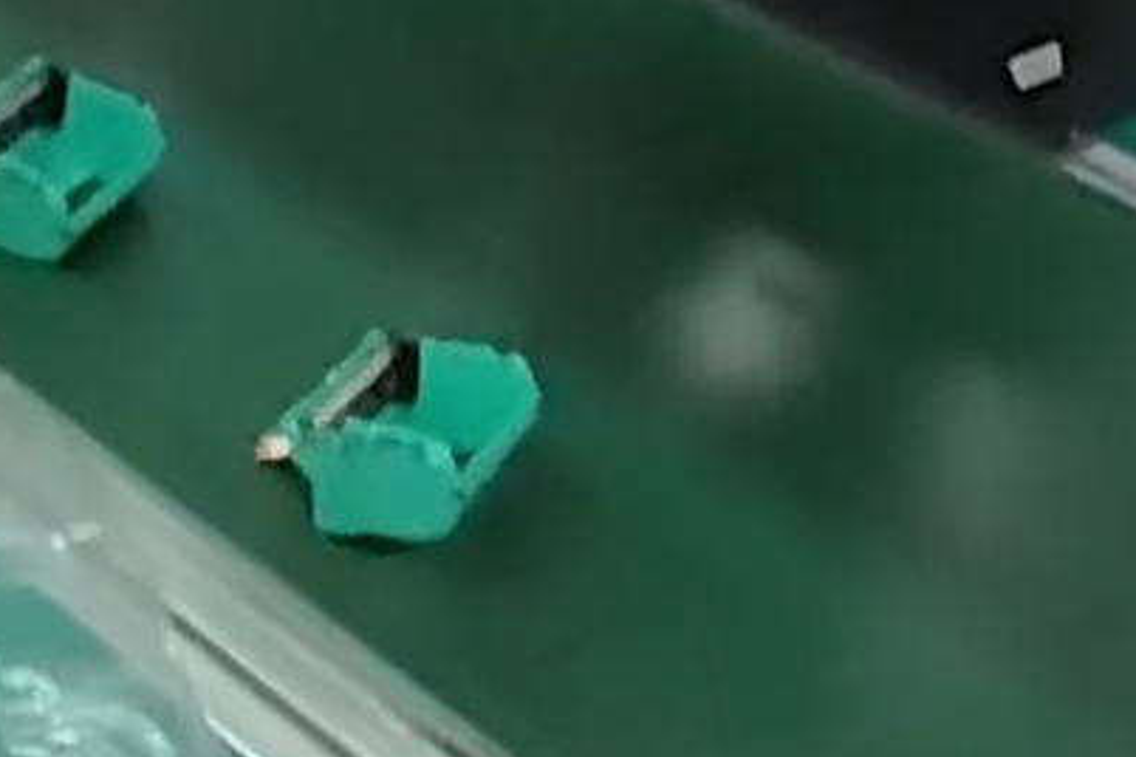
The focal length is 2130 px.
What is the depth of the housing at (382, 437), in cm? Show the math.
Edges: (328, 536), (513, 351)
Actual size ≈ 8.1 cm
Apparent size = √((513 - 328)² + (536 - 351)²) = 262 px
Depth = focal length × actual size / apparent size = 2130 × 8.1 / 262 = 65.9 cm
